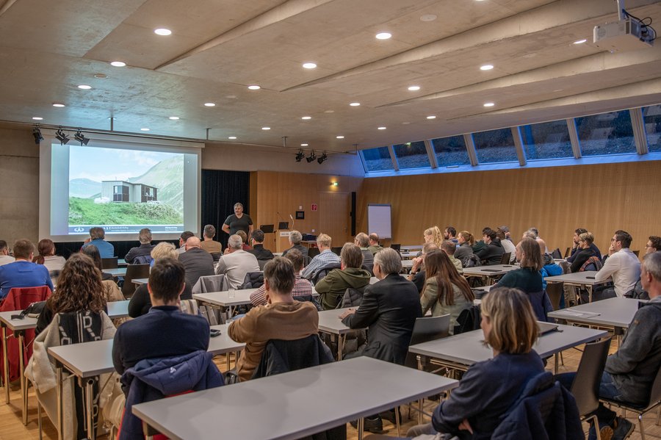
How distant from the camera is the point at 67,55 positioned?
682cm

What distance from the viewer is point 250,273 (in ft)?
20.0

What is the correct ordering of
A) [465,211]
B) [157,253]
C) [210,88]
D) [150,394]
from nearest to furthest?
[150,394]
[157,253]
[210,88]
[465,211]

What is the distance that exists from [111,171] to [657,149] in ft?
40.4

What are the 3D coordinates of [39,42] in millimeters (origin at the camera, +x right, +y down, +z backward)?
(-3379, -2062, -6277)

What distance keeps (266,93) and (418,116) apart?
353cm

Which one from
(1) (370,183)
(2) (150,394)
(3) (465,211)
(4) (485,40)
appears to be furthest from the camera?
(1) (370,183)

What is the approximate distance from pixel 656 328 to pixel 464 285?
4.73 ft

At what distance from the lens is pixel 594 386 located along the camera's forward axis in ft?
10.1

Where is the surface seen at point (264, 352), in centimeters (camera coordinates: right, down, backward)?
(-35, 69, -282)

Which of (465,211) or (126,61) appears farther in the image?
(465,211)

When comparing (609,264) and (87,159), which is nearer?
(609,264)

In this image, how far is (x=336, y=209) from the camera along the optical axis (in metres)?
17.7

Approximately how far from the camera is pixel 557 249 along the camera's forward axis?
11.5 meters

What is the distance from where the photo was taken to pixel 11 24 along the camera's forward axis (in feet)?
18.7

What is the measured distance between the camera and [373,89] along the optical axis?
27.5 feet

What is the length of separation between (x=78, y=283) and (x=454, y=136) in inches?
499

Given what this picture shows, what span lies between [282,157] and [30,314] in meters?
12.7

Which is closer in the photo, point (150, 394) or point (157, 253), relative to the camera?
point (150, 394)

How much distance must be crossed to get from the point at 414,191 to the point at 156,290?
14155 millimetres

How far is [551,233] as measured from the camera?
42.9 feet

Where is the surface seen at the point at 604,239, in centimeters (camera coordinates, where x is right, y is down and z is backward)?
(616, 43, -1215)

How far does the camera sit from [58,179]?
12078mm
